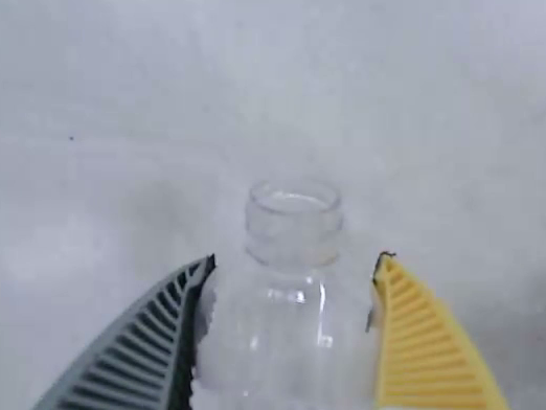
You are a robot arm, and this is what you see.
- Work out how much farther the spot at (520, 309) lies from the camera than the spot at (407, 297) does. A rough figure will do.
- My estimate is 28 millimetres.
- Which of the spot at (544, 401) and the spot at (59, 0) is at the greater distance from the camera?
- I think the spot at (544, 401).
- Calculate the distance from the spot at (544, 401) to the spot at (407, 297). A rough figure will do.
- Estimated: 75 millimetres.
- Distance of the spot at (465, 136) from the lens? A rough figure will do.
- Roughly 136 millimetres.
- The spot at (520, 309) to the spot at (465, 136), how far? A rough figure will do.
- It comes to 57 millimetres.
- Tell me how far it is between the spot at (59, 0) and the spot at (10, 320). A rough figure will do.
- Roughly 96 millimetres.
